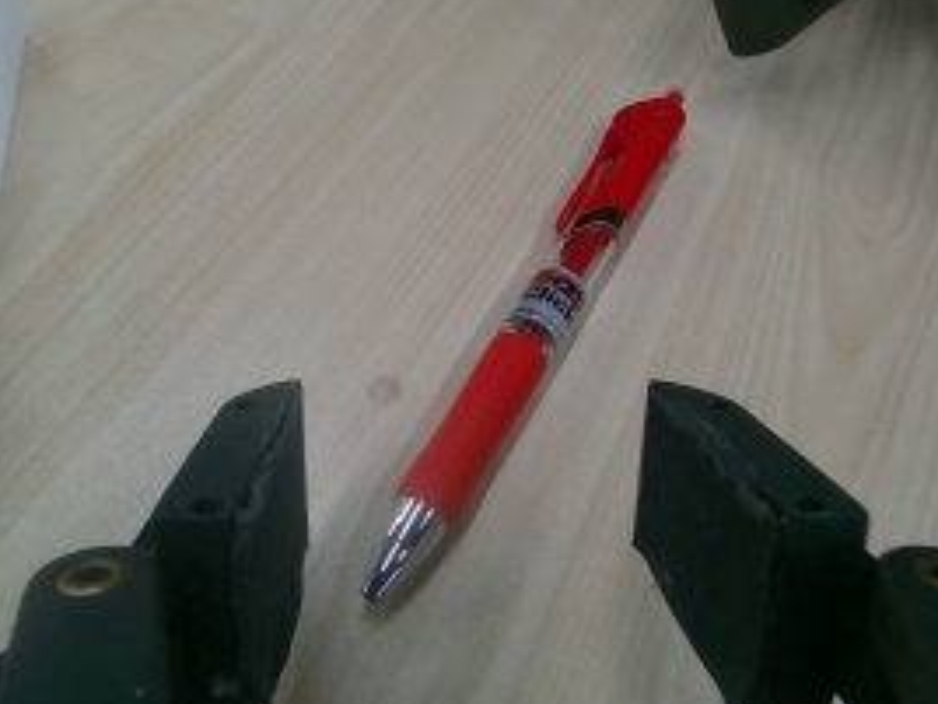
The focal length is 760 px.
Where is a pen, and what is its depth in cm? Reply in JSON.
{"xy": [442, 485], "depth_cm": 12.8}
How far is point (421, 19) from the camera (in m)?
0.21
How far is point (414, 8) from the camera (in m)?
0.21
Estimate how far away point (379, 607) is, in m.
0.12
